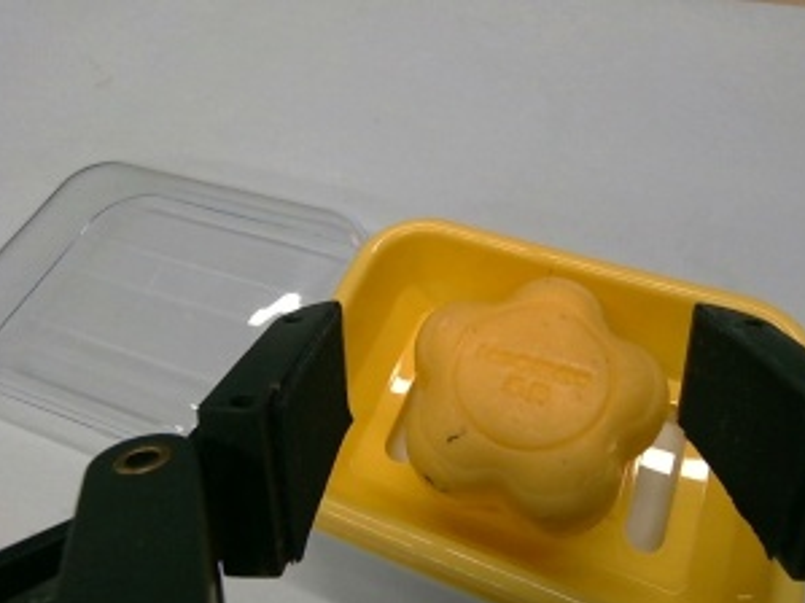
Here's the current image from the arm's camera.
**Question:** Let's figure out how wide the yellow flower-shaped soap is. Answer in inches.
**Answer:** 2.4 inches

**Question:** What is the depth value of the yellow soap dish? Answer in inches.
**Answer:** 5.4 inches

